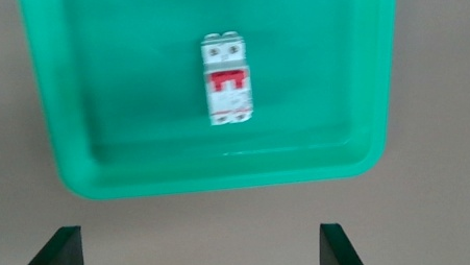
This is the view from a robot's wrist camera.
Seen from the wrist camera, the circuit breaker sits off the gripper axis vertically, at 4.3 centimetres up.
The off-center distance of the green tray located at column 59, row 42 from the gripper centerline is 14.5 centimetres left.
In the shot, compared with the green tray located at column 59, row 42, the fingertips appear lower.
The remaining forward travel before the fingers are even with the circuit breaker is 18.0 centimetres.
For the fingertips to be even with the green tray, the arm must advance 22.6 centimetres.
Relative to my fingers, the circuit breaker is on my right.
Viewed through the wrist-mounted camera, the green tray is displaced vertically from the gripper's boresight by 7.5 centimetres up.
